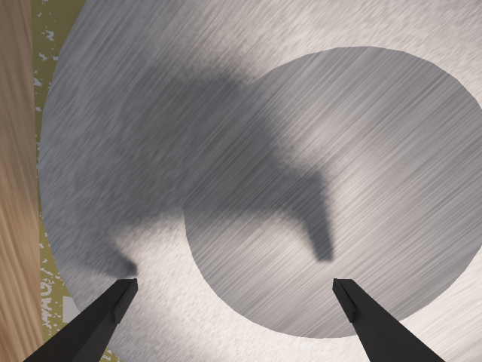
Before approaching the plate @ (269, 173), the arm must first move 0.6 inches right and 2.0 inches up.
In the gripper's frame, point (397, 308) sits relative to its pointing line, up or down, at 1.1 inches down.
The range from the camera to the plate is 4.6 inches.
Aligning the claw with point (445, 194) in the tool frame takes 4.0 inches right and 1.6 inches up.
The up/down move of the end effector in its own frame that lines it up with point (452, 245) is 0.5 inches up.
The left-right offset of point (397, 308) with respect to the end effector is 3.6 inches right.
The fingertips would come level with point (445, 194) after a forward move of 0.5 inches.
